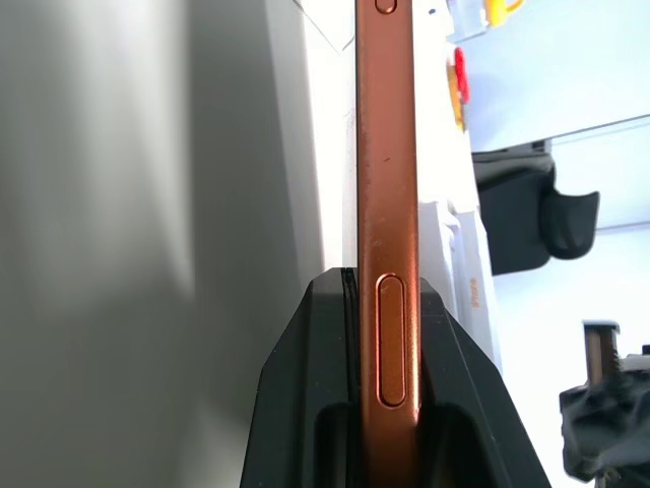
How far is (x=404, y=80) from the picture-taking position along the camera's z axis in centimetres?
6.5

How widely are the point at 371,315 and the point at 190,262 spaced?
54 mm

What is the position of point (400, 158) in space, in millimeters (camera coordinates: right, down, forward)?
(12, -14, 64)

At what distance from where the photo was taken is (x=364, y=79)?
0.066 metres

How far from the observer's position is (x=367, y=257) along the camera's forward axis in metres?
0.061

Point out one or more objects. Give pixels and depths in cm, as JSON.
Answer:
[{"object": "phone", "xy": [386, 202], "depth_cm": 6.3}]

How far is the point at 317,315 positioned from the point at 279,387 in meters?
0.015

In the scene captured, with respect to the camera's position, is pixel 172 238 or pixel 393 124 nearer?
pixel 393 124

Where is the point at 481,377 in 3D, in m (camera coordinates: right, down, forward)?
(0.025, 0.021, 0.065)

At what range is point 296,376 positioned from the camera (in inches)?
2.50

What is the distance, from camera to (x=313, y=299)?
0.076m

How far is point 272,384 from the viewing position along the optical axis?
0.063m

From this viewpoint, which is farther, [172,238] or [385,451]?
[172,238]

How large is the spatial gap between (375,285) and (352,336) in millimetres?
14

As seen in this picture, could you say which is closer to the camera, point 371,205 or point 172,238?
point 371,205

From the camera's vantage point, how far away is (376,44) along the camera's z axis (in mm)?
66

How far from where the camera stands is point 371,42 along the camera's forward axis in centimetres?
6.6

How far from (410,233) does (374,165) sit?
1.2 centimetres
